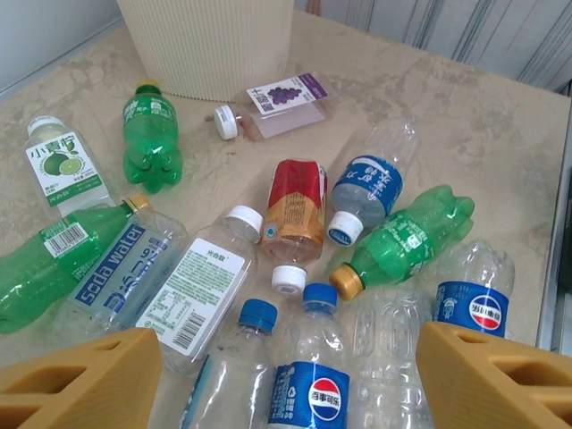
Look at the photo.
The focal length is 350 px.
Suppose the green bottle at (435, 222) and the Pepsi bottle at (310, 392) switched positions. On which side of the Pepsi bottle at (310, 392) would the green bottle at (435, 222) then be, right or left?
Left

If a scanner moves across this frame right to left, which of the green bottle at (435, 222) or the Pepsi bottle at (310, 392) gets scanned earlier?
The green bottle

